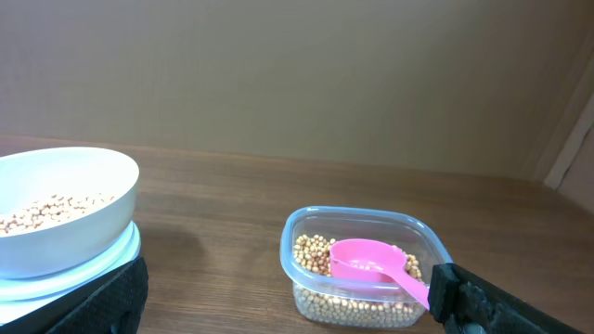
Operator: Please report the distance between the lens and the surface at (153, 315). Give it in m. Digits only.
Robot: 0.282
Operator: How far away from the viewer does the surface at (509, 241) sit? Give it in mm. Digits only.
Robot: 439
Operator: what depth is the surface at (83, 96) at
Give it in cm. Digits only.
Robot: 58.7
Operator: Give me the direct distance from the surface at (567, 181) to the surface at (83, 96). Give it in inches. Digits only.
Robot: 38.7
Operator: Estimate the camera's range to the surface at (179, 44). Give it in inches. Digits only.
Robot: 21.4
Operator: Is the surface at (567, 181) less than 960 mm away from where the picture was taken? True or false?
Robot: True.
